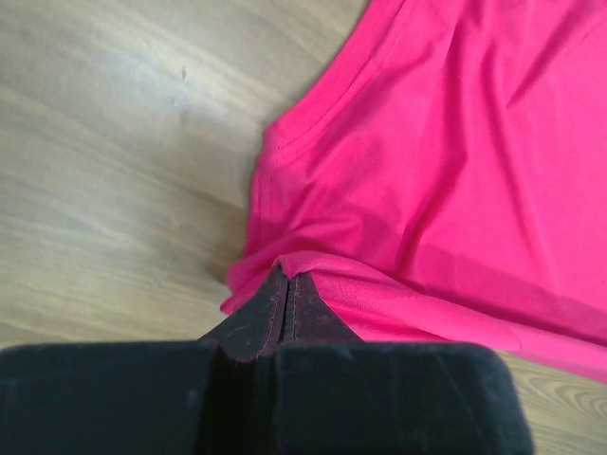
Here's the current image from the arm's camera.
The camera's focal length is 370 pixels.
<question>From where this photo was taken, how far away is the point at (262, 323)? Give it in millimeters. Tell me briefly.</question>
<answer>From the viewpoint of this photo, the point at (262, 323) is 87 mm away.</answer>
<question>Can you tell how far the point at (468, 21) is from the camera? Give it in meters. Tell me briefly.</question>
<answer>The point at (468, 21) has a depth from the camera of 0.243 m.</answer>
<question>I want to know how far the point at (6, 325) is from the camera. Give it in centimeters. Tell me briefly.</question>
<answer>The depth of the point at (6, 325) is 21.6 cm.</answer>
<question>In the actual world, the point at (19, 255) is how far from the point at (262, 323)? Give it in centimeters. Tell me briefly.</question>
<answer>The distance from the point at (19, 255) to the point at (262, 323) is 19.6 cm.</answer>
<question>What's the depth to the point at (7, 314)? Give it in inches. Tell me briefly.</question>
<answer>The estimated depth of the point at (7, 314) from the camera is 8.5 in.</answer>
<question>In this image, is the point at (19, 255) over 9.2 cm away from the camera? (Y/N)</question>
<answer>Y</answer>
